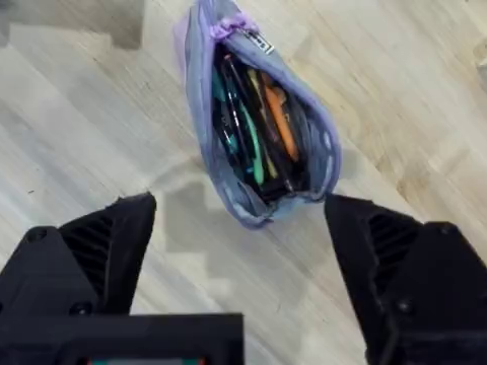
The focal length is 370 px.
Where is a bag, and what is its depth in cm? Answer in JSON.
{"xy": [258, 132], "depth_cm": 35.8}
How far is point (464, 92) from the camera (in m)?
0.403
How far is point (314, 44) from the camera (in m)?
0.388
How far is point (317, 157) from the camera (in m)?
0.324
